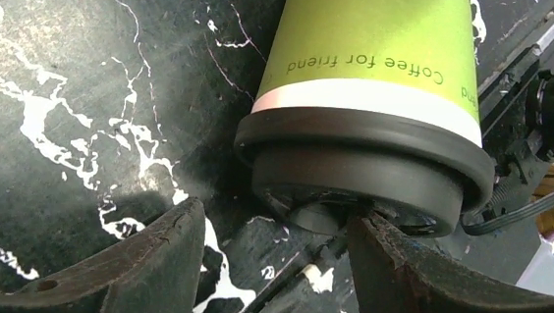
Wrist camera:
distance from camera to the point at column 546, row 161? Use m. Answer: 0.310m
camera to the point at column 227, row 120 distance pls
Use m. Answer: 0.175m
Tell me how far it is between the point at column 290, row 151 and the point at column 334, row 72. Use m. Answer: 0.028m
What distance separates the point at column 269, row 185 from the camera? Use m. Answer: 0.140m
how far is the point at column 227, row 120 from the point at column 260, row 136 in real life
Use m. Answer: 0.042m
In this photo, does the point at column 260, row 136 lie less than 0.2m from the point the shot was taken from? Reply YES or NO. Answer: YES
